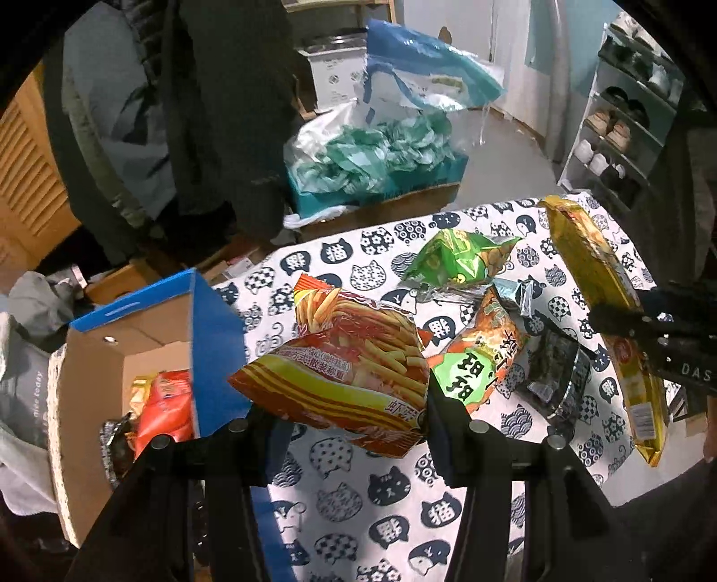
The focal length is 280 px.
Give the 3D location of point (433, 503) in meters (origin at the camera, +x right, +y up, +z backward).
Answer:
(0.070, -0.186, -0.195)

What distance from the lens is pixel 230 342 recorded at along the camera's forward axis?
0.820 feet

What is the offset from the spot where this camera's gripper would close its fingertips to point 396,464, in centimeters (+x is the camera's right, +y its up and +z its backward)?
(3.7, -11.6, -9.0)

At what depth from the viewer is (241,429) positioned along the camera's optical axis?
0.072 metres

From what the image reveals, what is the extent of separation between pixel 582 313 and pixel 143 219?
78.8 centimetres

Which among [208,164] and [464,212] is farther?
[208,164]

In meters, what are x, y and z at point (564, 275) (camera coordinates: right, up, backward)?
(0.302, 0.038, -0.314)

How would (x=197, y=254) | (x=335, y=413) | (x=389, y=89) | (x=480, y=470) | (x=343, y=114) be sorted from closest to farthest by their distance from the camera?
(x=480, y=470), (x=335, y=413), (x=389, y=89), (x=343, y=114), (x=197, y=254)

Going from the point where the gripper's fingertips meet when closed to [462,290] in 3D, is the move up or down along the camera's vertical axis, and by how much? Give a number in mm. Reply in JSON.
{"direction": "up", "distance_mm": 47}

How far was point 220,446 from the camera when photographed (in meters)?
0.063

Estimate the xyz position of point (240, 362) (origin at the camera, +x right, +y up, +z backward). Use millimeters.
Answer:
(-121, -63, -264)

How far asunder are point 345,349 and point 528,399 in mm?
262

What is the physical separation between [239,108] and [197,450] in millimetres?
403

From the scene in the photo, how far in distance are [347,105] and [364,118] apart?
2.01 inches

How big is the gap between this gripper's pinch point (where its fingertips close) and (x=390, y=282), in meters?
0.202

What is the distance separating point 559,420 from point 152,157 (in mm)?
734

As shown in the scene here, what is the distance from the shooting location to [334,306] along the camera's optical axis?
0.370 ft

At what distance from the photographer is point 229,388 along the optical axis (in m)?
0.216

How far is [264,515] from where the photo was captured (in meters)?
0.180

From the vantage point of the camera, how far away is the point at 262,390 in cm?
7.5

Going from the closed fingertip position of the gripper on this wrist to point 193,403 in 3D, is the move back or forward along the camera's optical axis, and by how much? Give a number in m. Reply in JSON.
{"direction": "forward", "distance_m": 0.022}

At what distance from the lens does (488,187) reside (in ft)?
3.176

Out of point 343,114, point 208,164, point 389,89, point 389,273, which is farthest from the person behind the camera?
point 343,114

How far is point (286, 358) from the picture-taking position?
8.0cm

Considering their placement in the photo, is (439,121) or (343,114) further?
(343,114)

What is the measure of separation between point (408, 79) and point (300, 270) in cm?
34.5

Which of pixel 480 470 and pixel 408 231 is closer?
pixel 480 470
